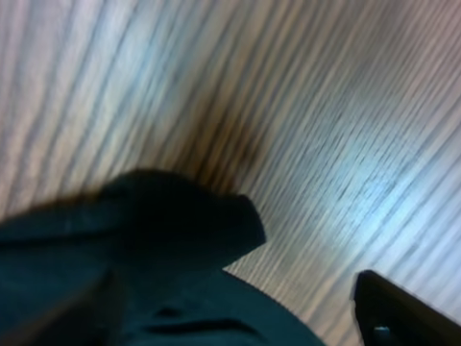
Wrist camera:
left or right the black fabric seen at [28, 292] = left
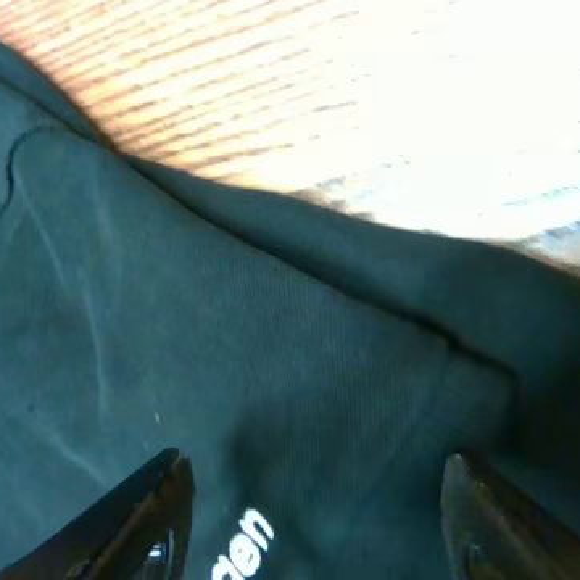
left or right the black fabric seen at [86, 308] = left
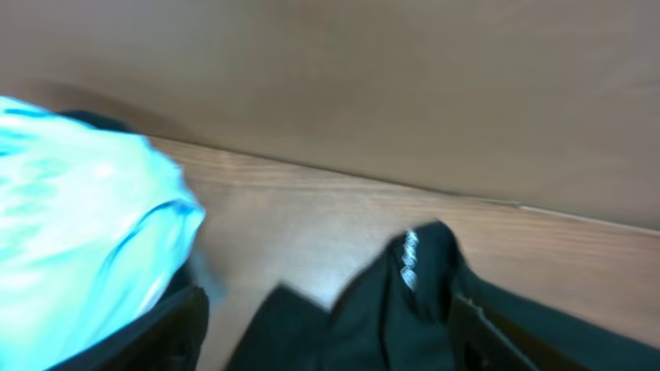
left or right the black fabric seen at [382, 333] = right
